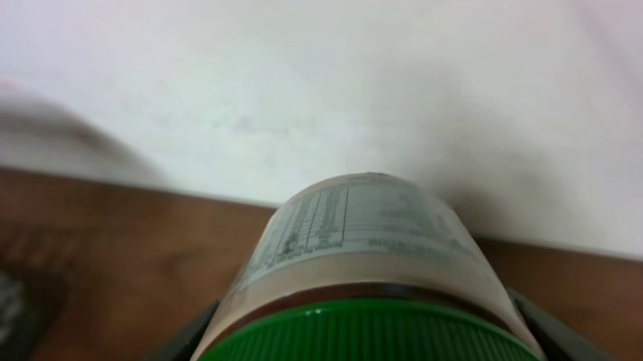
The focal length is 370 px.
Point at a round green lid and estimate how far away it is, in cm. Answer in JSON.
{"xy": [345, 348], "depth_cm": 4.9}
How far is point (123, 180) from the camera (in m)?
0.519
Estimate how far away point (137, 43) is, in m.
0.310
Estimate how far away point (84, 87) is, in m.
0.370
